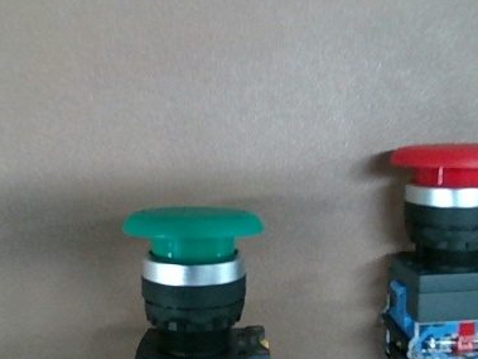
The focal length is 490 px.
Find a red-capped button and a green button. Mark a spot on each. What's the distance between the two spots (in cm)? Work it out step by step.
Red-capped button: at (444, 166), depth: about 14.3 cm
Green button: at (189, 235), depth: about 12.4 cm
Offset across the image: about 7.6 cm
Depth offset = 14.3 - 12.4 = 1.9 cm
Distance = sqrt(offset across the image^2 + depth offset^2) = sqrt(7.6^2 + 1.9^2) = 7.8 cm
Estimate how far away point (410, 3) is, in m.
0.163
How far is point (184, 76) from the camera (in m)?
0.165
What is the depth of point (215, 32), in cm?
16.3
